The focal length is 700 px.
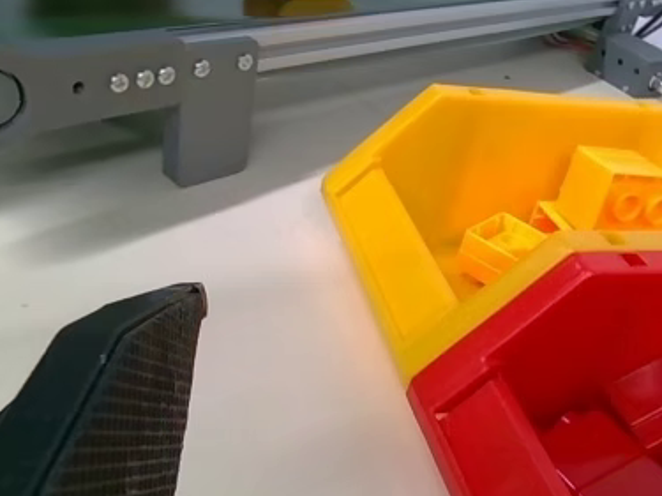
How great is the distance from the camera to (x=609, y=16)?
0.633 metres

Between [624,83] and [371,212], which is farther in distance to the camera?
[624,83]

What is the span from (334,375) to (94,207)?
13.0cm

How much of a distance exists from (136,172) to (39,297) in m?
0.094

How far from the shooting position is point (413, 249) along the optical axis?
0.245 metres

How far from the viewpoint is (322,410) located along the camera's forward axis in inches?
8.84

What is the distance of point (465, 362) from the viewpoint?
19.9 centimetres

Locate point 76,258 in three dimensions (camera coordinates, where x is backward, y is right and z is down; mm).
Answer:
(-270, -96, 4)

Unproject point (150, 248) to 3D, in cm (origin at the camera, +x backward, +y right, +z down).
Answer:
(-28.3, -7.1, 0.0)

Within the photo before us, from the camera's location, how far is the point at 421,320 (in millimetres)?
224

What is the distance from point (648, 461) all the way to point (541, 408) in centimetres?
3.5

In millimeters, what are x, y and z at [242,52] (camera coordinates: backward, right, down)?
(-313, -38, -86)

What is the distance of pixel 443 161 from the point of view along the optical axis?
295mm

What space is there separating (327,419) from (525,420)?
68mm

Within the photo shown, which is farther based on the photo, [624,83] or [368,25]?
[624,83]

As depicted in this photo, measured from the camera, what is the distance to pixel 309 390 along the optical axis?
0.231m

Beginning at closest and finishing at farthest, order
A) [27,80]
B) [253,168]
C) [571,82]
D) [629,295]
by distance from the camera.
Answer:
[629,295], [27,80], [253,168], [571,82]

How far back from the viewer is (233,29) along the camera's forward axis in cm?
31.1

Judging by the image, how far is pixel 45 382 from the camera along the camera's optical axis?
0.071 meters

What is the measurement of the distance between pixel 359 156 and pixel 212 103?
0.237 ft

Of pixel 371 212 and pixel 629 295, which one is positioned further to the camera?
pixel 371 212

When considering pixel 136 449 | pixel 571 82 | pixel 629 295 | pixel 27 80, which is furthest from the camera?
pixel 571 82
